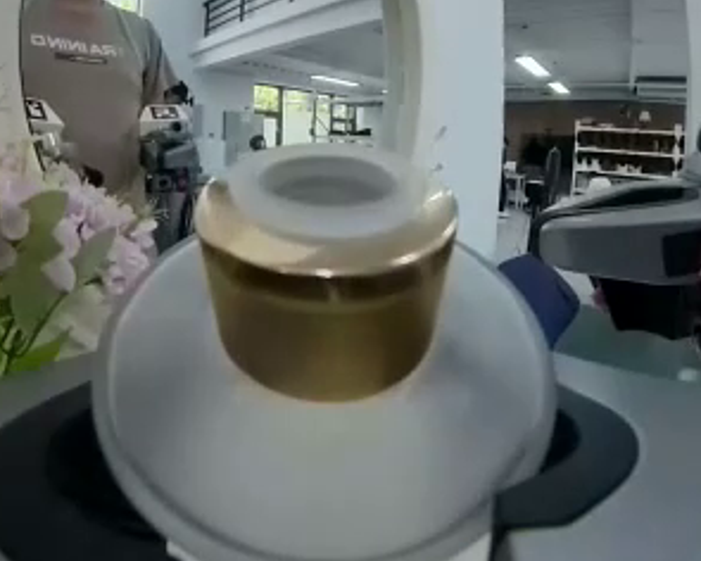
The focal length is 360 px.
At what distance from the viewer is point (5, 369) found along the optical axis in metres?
0.141

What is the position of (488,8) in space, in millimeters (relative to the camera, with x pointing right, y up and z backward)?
(369, 650, -702)

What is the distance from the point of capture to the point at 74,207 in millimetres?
148

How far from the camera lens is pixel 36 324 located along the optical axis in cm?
14.5

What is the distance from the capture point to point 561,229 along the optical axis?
15.5cm

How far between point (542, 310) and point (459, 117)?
2.359 feet

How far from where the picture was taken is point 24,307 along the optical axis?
0.132 meters

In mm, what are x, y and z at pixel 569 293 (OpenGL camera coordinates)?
(720, -72, -1141)

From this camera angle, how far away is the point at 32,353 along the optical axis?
0.504ft

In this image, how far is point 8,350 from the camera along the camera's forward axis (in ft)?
0.455

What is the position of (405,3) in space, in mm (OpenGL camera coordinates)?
(84, 365, -388)

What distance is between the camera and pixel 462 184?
683mm

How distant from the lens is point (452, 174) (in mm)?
618
